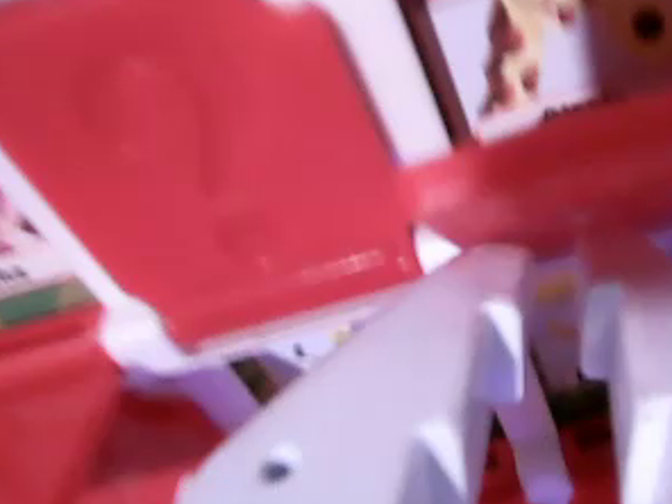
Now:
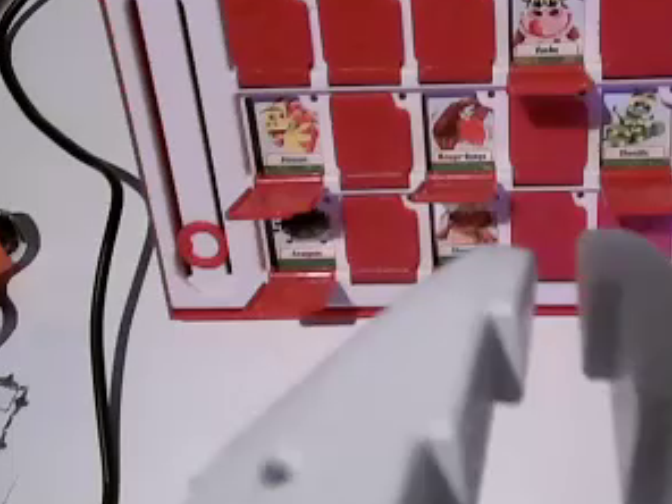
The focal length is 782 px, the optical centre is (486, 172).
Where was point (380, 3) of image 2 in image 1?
out of view
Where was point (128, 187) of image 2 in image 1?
out of view
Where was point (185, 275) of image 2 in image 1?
out of view
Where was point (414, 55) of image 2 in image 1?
out of view
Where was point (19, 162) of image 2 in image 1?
out of view
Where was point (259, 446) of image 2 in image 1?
on the gripper
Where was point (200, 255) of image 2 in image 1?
out of view
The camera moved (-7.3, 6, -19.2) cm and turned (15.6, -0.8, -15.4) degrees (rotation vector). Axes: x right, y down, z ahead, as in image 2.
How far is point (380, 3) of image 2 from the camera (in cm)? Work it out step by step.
Match in image 1: out of view, so can't triangulate
Depth by eye ≈ 25.7 cm
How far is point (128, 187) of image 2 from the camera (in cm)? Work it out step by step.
Match in image 1: out of view, so can't triangulate
Depth by eye ≈ 33.7 cm
